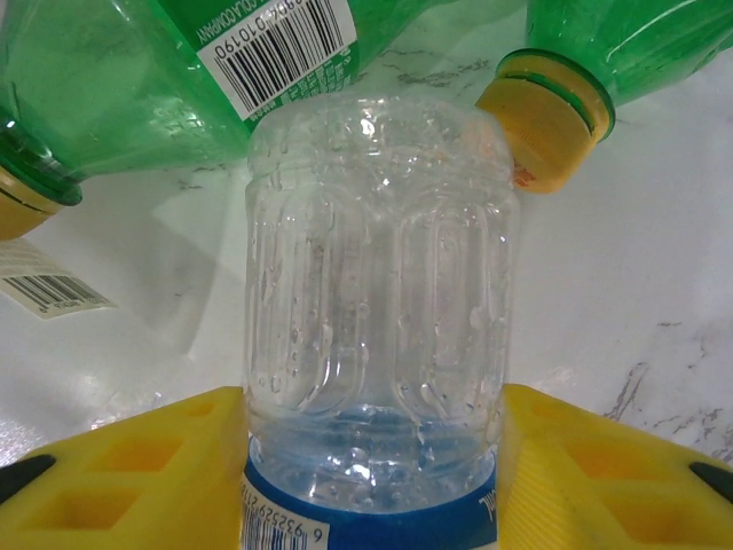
If this camera image were flipped horizontally once, which side of the yellow cap at pixel (544, 126) would the green bottles at pixel (103, 92) be on: right or left? right
If the arm picks up objects in order from the right of the image to the left, which does it grab first, the green bottles at pixel (103, 92) or the yellow cap at pixel (544, 126)? the yellow cap
